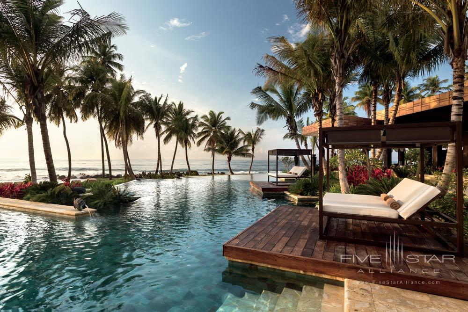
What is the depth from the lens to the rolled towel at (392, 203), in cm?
348.8
